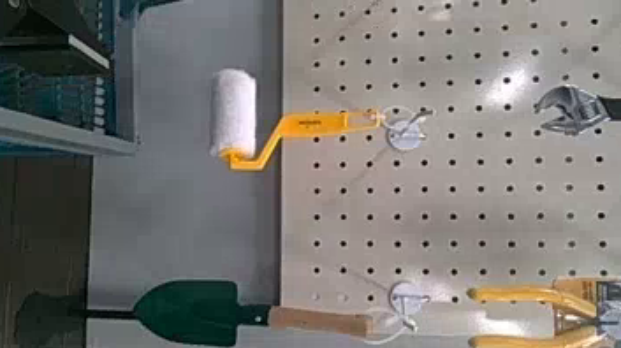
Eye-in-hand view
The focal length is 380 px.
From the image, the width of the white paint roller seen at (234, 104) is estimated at 3.9cm.
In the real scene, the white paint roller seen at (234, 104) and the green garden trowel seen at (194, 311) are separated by 19.1cm, point to point.
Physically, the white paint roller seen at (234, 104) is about 8.0cm in length.
